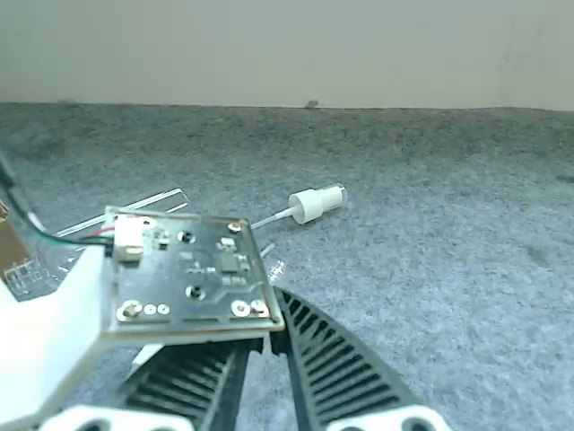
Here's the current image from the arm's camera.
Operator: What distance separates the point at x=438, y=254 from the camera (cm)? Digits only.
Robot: 28
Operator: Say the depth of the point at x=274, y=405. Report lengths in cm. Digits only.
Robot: 20
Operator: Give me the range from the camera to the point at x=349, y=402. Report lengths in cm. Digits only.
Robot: 8
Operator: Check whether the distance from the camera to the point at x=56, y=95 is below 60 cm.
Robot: yes
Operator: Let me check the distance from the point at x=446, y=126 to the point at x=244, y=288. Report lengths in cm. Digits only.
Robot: 36
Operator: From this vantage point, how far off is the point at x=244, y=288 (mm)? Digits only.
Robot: 108
